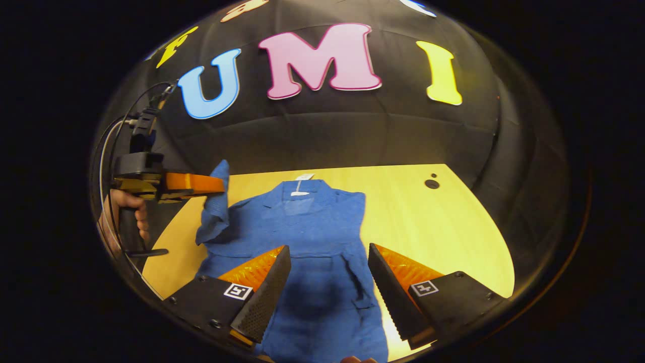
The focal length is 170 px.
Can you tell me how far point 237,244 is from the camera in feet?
1.099

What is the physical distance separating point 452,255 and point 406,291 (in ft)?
0.965

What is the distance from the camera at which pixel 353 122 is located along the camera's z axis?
1.602ft

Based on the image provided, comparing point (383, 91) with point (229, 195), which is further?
point (229, 195)

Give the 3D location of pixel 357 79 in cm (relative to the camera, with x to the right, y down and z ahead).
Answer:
(9.6, -34.8, 37.0)

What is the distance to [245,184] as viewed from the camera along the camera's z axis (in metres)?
0.626

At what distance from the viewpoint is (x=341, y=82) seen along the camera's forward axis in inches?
15.18

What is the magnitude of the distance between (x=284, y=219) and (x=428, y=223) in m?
0.367

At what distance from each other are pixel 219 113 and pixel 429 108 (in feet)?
2.499

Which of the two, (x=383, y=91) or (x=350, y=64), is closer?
(x=350, y=64)

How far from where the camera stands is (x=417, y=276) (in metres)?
0.078

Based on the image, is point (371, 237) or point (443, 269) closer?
point (443, 269)

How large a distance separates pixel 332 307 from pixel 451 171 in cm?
65.6

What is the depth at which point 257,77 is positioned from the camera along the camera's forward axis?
0.386 meters

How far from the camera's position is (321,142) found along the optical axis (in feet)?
1.841

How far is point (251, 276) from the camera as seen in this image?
3.35 inches

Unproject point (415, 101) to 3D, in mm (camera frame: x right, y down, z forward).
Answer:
(292, -303, 387)
